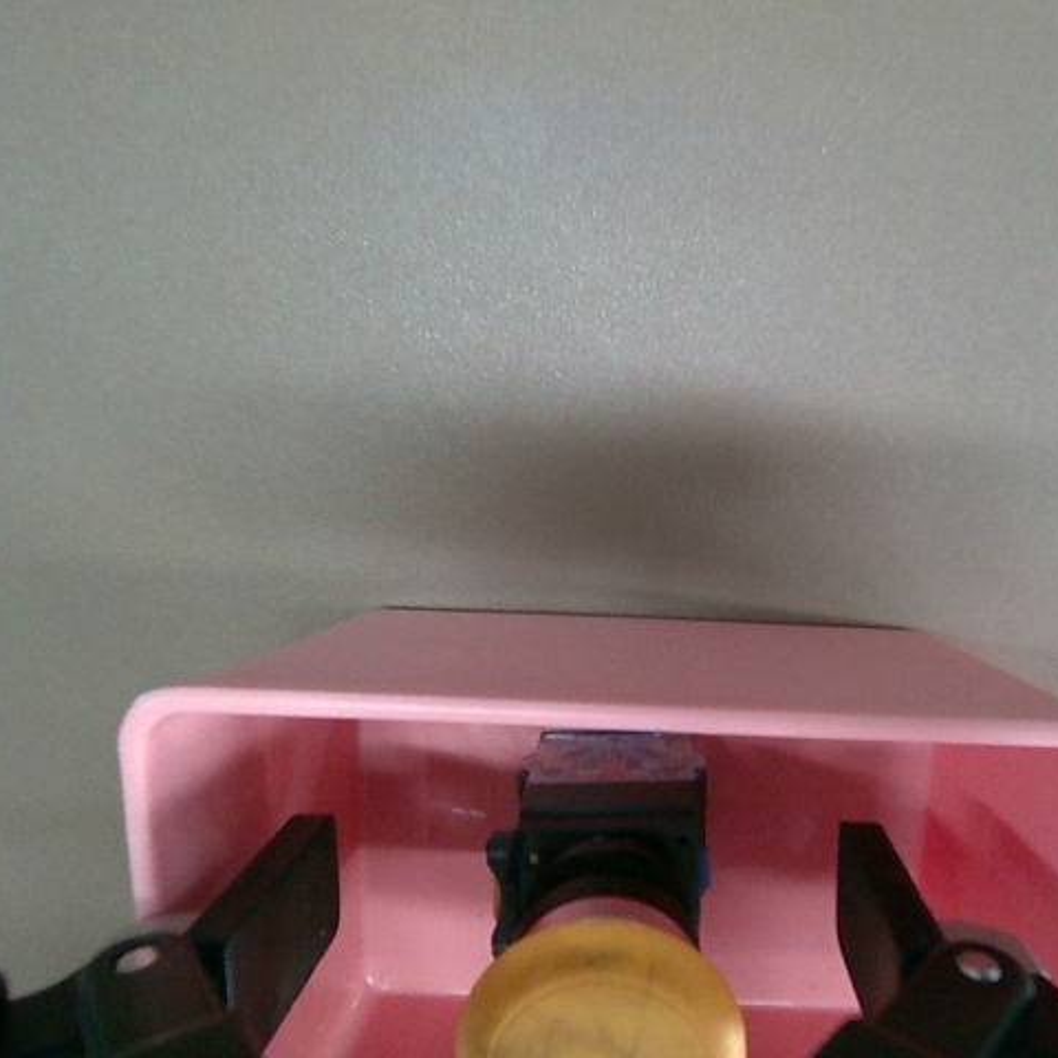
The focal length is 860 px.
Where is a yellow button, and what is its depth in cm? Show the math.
Location: (598, 986)
Edges: (474, 988), (728, 988)
Size in pixels = 728 - 474 = 254 px
Physical size ≈ 3.3 cm
Distance from the camera = focal length * physical size / size in pixels = 860 * 3.3 / 254 = 11.2 cm
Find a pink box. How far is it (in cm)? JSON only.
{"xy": [1026, 805], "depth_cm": 15.6}
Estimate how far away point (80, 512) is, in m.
0.18
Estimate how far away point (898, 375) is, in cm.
18.0
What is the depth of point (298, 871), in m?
0.13
